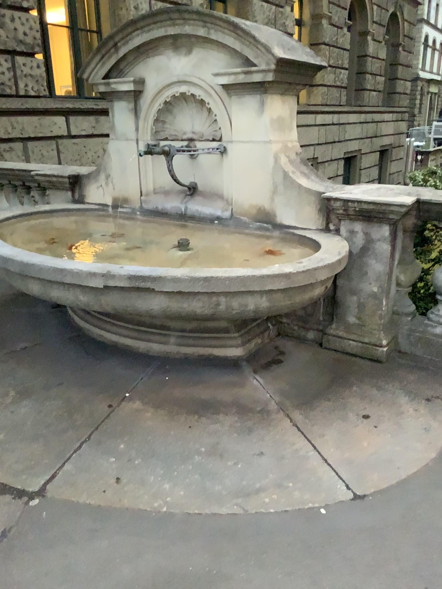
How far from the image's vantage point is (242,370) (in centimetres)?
308

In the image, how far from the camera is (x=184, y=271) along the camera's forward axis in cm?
249

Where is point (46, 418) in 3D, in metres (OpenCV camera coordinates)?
(-0.93, 0.70, 2.60)

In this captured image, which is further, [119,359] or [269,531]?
[119,359]

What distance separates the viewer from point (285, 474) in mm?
2191

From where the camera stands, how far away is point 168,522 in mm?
1936

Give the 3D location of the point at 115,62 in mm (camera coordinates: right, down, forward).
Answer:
(-797, -1718, 3711)

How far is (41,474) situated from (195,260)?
59.5 inches

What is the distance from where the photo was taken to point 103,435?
8.09 feet

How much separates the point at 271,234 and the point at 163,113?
1340mm

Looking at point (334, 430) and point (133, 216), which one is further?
point (133, 216)

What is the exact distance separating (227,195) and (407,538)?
8.19 ft

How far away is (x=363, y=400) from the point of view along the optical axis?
276 centimetres

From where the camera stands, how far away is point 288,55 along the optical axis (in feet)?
10.2

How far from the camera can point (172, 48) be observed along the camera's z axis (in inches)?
138

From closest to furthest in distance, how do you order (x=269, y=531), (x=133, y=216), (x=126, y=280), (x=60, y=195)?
(x=269, y=531) → (x=126, y=280) → (x=133, y=216) → (x=60, y=195)

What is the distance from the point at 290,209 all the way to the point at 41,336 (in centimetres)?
201

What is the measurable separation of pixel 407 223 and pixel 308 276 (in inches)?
37.3

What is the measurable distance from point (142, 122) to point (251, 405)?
2405 millimetres

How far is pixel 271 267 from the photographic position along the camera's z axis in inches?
98.7

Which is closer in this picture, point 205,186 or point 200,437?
point 200,437

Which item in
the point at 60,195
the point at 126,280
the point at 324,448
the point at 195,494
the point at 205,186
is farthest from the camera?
the point at 60,195

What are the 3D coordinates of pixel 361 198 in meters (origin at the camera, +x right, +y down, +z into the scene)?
(0.85, -0.54, 2.93)
